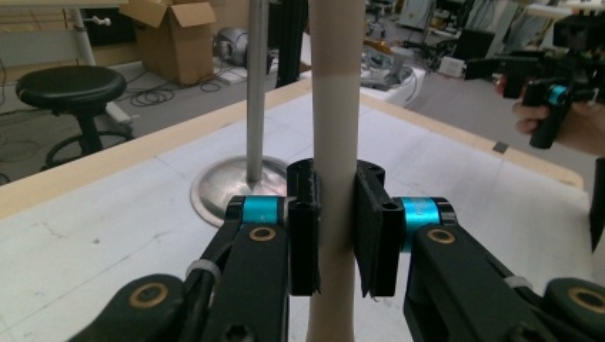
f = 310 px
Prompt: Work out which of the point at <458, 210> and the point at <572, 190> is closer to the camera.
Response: The point at <458, 210>

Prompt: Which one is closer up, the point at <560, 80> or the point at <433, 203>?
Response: The point at <433, 203>

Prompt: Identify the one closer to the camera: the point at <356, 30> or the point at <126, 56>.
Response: The point at <356, 30>

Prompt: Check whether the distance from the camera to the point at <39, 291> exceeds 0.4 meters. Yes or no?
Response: No

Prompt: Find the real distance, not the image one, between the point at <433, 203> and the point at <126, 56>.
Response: Approximately 2.878 meters

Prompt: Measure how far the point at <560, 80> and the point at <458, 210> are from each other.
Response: Approximately 0.180 meters

